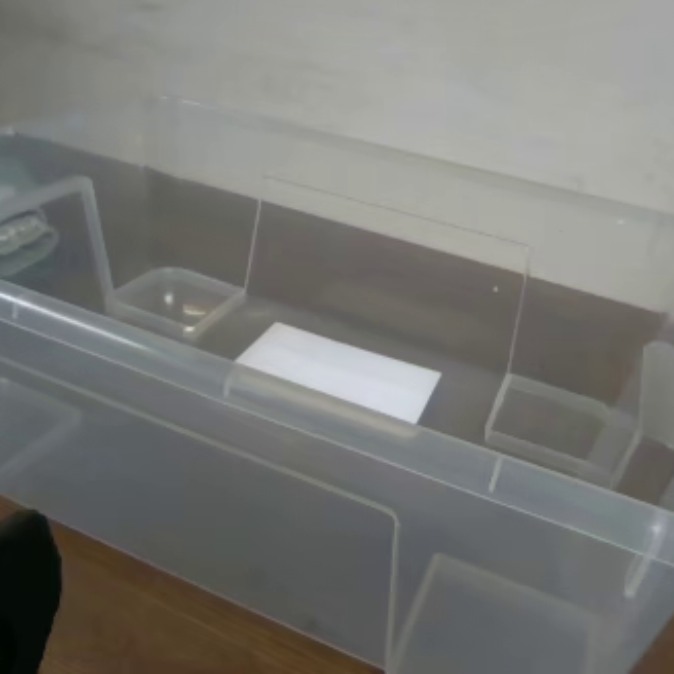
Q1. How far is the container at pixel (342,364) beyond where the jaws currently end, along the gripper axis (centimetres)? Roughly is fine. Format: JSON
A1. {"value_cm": 31}

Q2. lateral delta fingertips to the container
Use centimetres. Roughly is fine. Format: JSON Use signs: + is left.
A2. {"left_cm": 2}

